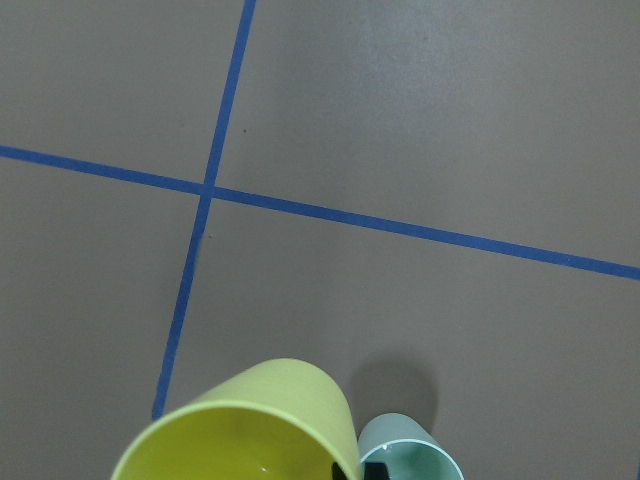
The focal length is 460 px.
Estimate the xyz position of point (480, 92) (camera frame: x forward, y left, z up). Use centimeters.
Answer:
(39.5, -13.7, 12.5)

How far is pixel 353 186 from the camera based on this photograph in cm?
39.5

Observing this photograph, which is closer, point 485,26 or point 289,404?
point 289,404

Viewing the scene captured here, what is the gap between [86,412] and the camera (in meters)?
0.394

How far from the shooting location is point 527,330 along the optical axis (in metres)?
0.386

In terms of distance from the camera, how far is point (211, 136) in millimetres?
401

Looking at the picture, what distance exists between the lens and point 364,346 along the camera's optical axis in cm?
38.9

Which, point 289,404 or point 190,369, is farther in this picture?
point 190,369

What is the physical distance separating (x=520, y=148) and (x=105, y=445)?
1.426 feet

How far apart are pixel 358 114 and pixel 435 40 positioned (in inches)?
3.64

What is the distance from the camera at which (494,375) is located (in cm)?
38.5

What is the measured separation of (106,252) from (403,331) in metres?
0.264

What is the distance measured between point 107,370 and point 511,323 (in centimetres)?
34.5

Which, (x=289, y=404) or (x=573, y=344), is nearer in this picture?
(x=289, y=404)

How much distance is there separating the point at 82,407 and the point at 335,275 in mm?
244

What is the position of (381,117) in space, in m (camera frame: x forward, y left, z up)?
(0.397, -0.053, 0.104)

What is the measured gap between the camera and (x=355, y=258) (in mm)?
392

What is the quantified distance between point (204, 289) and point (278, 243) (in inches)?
2.94

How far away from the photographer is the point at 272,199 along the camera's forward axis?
39.7 centimetres

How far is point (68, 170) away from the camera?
0.403 m

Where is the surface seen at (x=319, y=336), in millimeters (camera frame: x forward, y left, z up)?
(391, 1, -83)
